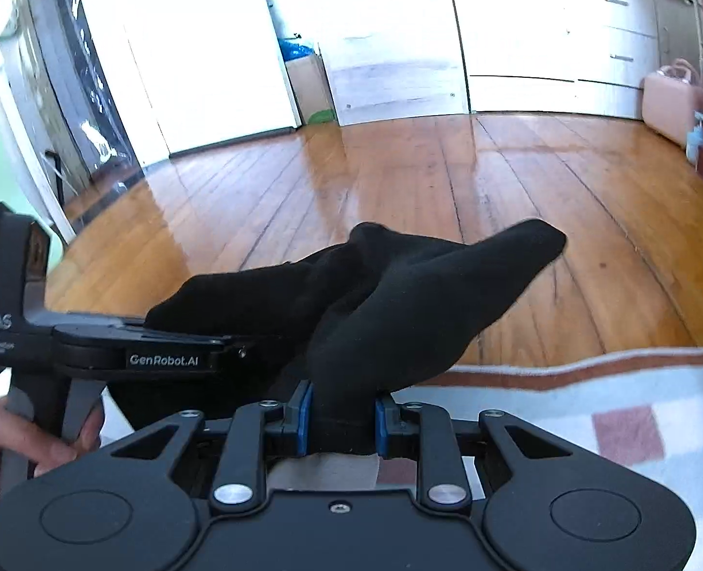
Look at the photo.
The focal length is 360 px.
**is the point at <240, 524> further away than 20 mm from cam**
yes

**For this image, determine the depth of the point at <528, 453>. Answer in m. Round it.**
About 0.07 m.

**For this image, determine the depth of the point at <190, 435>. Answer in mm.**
Around 73 mm.

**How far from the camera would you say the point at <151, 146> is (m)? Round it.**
1.45 m from the camera.

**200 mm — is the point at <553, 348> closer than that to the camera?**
no

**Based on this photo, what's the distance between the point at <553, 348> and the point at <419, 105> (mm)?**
Close to 970 mm.

